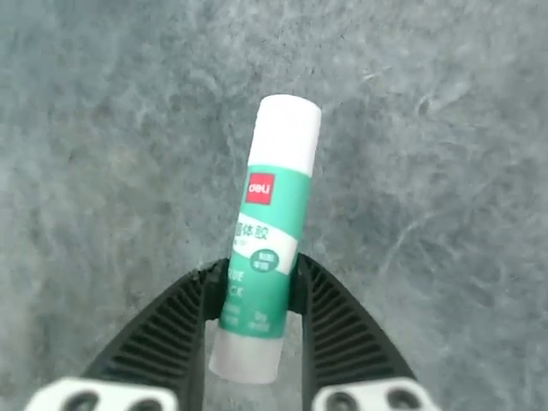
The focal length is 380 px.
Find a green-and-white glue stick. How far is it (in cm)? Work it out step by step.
Location: (248, 342)
Opposite edges: (240, 381), (295, 96)
Apparent size = √((295 − 240)² + (381 − 96)²) = 290 px
Real size ≈ 9.3 cm
Distance from the camera = focal length × real size ÷ apparent size = 380 × 9.3 ÷ 290 = 12.2 cm
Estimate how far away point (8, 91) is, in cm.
17.7
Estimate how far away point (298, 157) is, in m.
0.13
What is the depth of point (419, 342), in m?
0.18
